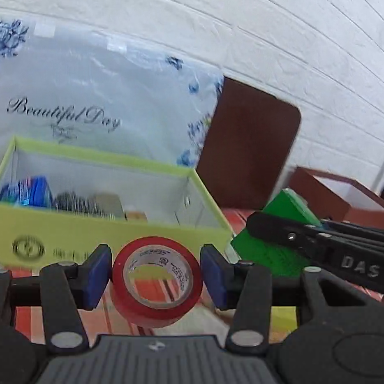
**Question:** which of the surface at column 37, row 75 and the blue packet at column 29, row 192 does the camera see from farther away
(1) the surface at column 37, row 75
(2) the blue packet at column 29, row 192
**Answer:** (1) the surface at column 37, row 75

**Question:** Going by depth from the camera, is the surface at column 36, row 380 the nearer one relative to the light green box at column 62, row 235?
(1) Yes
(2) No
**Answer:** (1) Yes

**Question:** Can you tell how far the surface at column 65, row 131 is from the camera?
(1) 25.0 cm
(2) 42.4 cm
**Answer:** (2) 42.4 cm

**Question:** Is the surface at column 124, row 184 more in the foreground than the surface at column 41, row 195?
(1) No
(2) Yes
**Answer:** (1) No

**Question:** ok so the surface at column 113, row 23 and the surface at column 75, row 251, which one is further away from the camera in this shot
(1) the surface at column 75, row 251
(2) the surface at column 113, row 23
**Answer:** (2) the surface at column 113, row 23

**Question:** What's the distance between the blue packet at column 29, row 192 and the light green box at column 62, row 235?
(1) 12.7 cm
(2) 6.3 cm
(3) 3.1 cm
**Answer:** (2) 6.3 cm

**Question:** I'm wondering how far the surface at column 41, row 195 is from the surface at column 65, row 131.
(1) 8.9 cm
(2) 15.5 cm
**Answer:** (2) 15.5 cm

